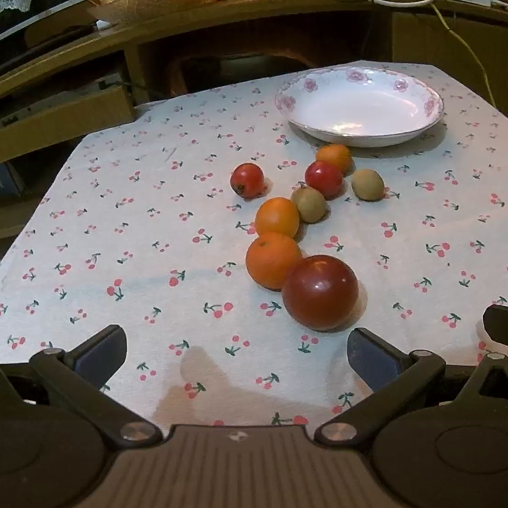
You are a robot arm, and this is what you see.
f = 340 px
Input: For a person standing where the camera is and facing the same way, which hand, right or left, is farther from the white plate at (359, 107)?
Output: left
Input: Scanning this image right to left, as in Arabic, would you reach the white plate at (359, 107) before or after the centre?
Output: before
